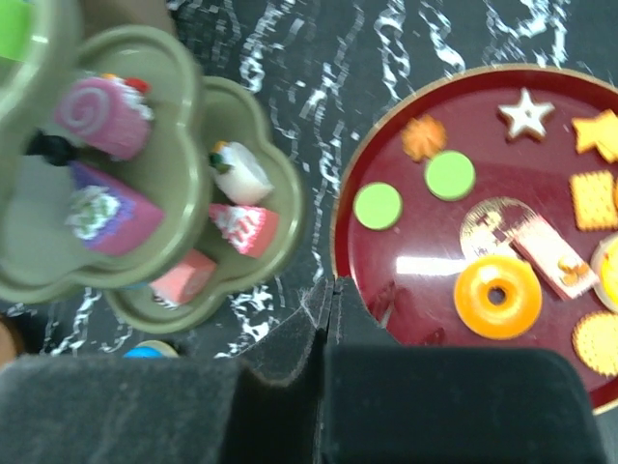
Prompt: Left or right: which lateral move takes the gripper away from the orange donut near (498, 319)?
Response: left

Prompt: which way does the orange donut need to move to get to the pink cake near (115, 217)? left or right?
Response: left

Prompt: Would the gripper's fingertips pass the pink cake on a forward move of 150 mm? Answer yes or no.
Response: yes

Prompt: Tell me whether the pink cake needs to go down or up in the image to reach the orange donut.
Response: down

